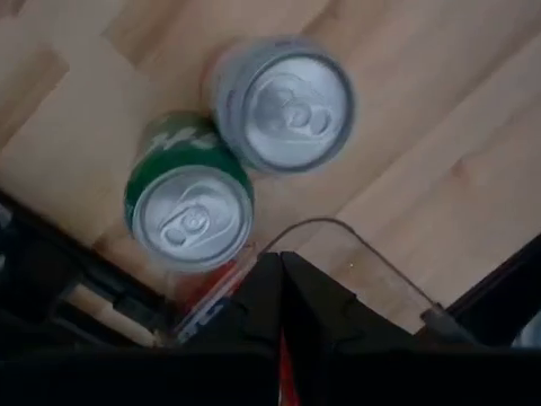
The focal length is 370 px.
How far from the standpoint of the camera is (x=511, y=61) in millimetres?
331

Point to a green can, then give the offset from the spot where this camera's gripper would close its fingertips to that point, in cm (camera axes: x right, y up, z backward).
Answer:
(188, 202), offset (-3.9, 2.0, -5.4)

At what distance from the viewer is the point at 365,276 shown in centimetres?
38.1

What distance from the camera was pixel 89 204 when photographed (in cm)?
27.2

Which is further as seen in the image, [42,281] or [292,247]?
[292,247]

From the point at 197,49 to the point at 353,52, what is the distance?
0.119 metres

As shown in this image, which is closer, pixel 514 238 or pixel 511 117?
pixel 511 117

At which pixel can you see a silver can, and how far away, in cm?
[281,102], 16.1 cm

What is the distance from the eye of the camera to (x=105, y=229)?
283mm

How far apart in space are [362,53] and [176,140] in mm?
183

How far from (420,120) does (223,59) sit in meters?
0.179

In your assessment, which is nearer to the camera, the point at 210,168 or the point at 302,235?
the point at 210,168

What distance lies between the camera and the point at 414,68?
0.307m

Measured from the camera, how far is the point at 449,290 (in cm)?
42.6

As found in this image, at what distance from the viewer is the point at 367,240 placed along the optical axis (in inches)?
14.31

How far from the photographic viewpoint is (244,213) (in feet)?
0.576

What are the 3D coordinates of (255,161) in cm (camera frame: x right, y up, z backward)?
(-0.7, 1.9, -16.7)

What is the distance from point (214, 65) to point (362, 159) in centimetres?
14.9

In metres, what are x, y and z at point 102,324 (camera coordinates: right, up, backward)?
(-0.148, -0.106, -0.307)
